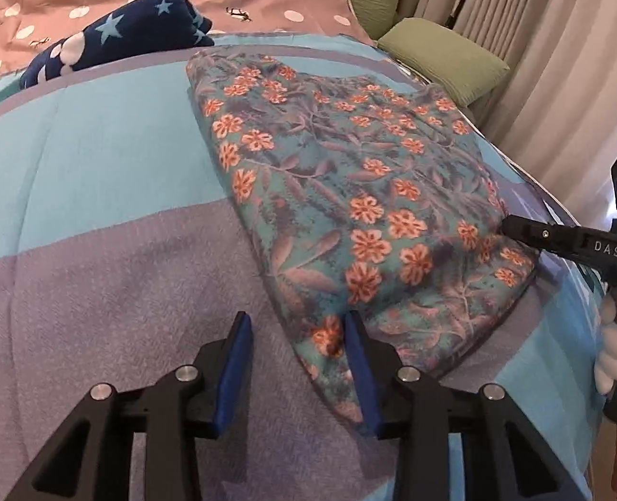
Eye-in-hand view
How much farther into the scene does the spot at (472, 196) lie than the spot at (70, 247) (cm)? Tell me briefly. That's about 7.5 centimetres.
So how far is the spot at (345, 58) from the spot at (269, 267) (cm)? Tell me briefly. I get 47.9 centimetres.
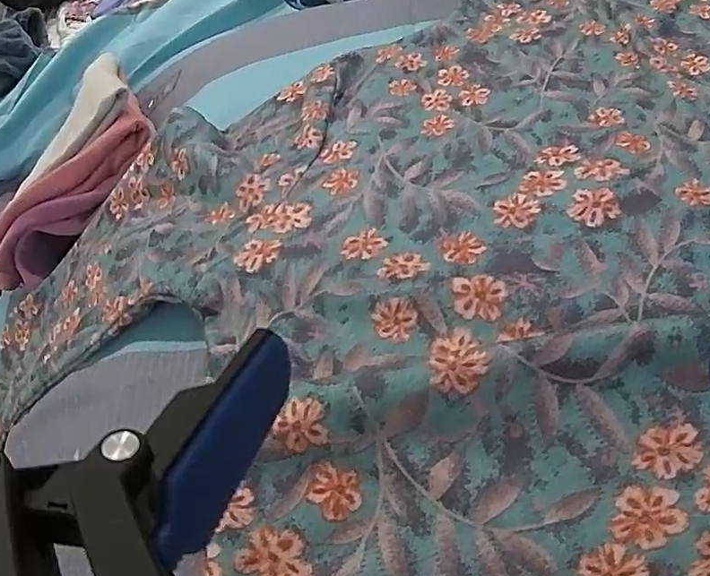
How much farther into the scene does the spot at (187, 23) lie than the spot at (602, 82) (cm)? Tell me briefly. That's about 36.5 centimetres.
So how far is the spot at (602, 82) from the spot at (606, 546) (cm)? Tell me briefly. I get 23.4 centimetres.
